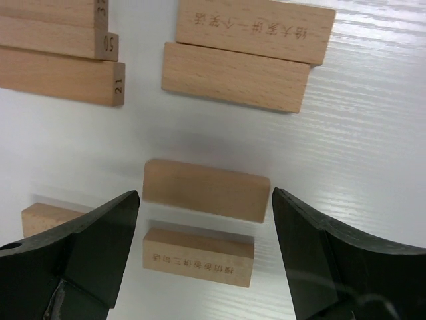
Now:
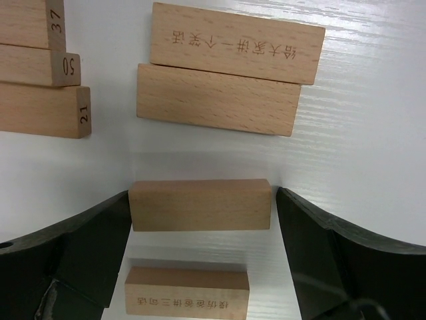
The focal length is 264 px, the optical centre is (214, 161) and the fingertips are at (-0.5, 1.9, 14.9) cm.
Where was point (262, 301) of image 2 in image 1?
[267, 269]
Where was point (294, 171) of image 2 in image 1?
[303, 149]
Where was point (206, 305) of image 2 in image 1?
[212, 268]
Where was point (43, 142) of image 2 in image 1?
[85, 109]
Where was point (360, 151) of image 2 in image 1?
[371, 134]
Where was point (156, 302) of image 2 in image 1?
[169, 260]
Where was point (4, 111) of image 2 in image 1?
[57, 80]
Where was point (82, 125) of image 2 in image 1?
[117, 95]
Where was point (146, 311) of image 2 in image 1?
[160, 266]
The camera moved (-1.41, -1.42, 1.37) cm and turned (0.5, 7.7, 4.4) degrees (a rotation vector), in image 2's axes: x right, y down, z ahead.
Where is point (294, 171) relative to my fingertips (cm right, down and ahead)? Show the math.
Same point in image 1: (303, 149)
Lens distortion: small
Without the rotation = (303, 149) rotated by (-0.5, -7.7, -4.4) degrees = (264, 146)
Disparity in x = 264 − 294 = -30 px
Pixels from centre = 264 − 214 = 50 px
Depth = (focal length × move right − pixels from centre × move ahead) ÷ disparity = (264 × (-1.41) − 50 × 1.37) ÷ (-30) = (-372.24 − 68.5) ÷ (-30) = -440.74 ÷ (-30) = 14.7 cm
Right of the camera = (x − centre x) × depth ÷ focal length = (294 − 214) × 14.7 ÷ 264 = 4.5 cm
Down from the camera = (y − centre y) × depth ÷ focal length = (171 − 161) × 14.7 ÷ 264 = 0.6 cm
From the fingertips = (right, down, depth) − fingertips = (4.5, 0.6, 14.7) − (-0.5, 1.9, 14.9) = (5.0, -1.3, -0.2) cm
Would closing now pinch that exact spot? no
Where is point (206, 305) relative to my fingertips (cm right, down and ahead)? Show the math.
Same point in image 1: (212, 268)
Lens distortion: small
Without the rotation = (212, 268) rotated by (-0.5, -7.7, -4.4) degrees = (185, 273)
Disparity in y = 273 − 305 = -32 px
Pixels from centre = 273 − 161 = 112 px
Depth = (focal length × move down − pixels from centre × move ahead) ÷ disparity = (264 × (-1.42) − 112 × 1.37) ÷ (-32) = (-374.88 − 153.44) ÷ (-32) = -528.32 ÷ (-32) = 16.5 cm
Right of the camera = (x − centre x) × depth ÷ focal length = (206 − 214) × 16.5 ÷ 264 = -0.5 cm
Down from the camera = (y − centre y) × depth ÷ focal length = (305 − 161) × 16.5 ÷ 264 = 9.0 cm
From the fingertips = (right, down, depth) − fingertips = (-0.5, 9.0, 16.5) − (-0.5, 1.9, 14.9) = (0.0, 7.1, 1.6) cm
Would closing now pinch that exact spot? no
